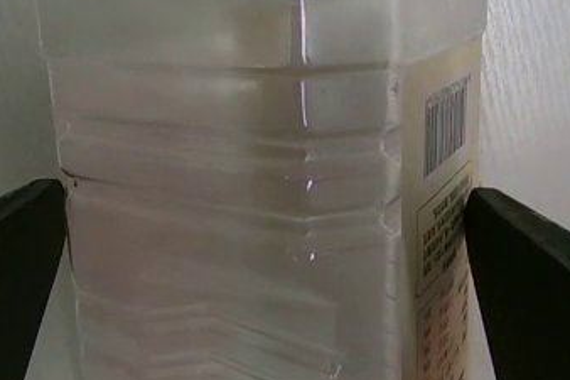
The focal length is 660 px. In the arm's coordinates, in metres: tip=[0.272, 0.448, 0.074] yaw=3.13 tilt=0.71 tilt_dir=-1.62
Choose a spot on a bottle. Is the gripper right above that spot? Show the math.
Bottle: at (267, 90)
Where the gripper would land: (264, 203)
Error right in the image ~ 0.001 m
Error up in the image ~ 0.029 m
Image right, in the arm's axes = (cos(yaw), sin(yaw)) = (cos(3.13), sin(3.13)) = (-1.000, 0.012)
Image up, in the arm's axes = (-sin(yaw), cos(yaw)) = (-0.012, -1.000)
Move = error right * image right + error up * image up = 0.001 * (-1.000, 0.012) + 0.029 * (-0.012, -1.000) = (-0.001, -0.029) m
Target = tip + move = (0.272, 0.448) + (-0.001, -0.029) = (0.271, 0.419) m
Distance to move = sqrt((-0.001)**2 + (-0.029)**2) = 0.029 m
Lined up (within 0.02 m)? 0.029 >= 0.02, so no
